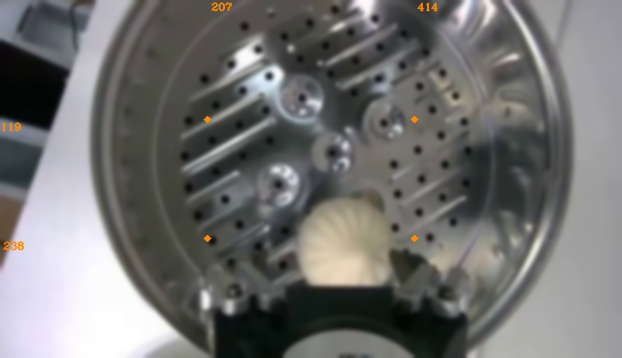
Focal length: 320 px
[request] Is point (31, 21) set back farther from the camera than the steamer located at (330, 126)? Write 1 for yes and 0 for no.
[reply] 1
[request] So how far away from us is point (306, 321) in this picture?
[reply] 5.6 inches
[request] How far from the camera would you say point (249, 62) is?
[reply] 10.3 inches
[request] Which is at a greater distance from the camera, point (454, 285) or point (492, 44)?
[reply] point (492, 44)
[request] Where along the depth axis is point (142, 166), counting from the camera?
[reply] 9.2 inches
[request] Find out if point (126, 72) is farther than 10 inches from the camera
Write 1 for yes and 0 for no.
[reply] 0
